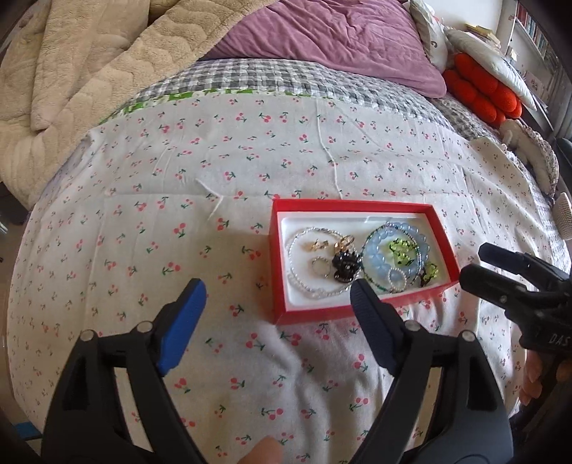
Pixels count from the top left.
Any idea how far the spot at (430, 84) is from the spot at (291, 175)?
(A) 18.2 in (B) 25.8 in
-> B
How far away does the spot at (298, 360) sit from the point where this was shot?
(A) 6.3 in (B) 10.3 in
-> A
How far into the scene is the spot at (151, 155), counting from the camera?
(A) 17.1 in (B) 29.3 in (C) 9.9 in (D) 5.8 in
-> C
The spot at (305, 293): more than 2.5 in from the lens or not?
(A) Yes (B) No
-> A
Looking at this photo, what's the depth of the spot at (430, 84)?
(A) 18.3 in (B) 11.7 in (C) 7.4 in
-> A
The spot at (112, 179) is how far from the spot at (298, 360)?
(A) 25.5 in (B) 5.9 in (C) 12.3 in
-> C
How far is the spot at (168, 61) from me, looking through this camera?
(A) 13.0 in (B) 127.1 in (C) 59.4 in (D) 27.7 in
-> A
